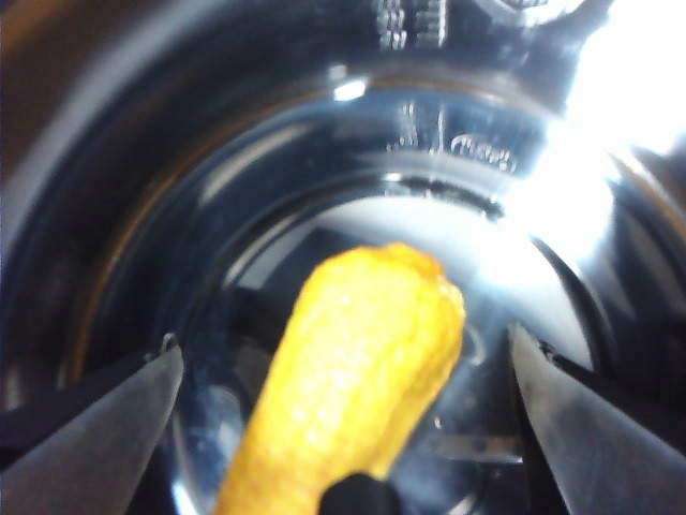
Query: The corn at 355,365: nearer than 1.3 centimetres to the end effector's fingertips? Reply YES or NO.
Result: NO
